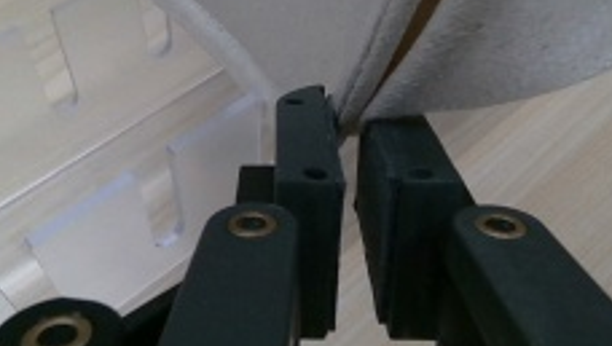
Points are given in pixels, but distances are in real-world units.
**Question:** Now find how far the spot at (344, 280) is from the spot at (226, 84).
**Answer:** The spot at (226, 84) and the spot at (344, 280) are 9.5 cm apart.

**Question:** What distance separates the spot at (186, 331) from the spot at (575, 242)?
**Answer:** Between the spot at (186, 331) and the spot at (575, 242), the distance is 18.5 cm.

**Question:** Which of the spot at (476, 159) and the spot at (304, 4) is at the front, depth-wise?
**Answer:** The spot at (476, 159) and the spot at (304, 4) differ in depth, and the closer of them is the spot at (304, 4).

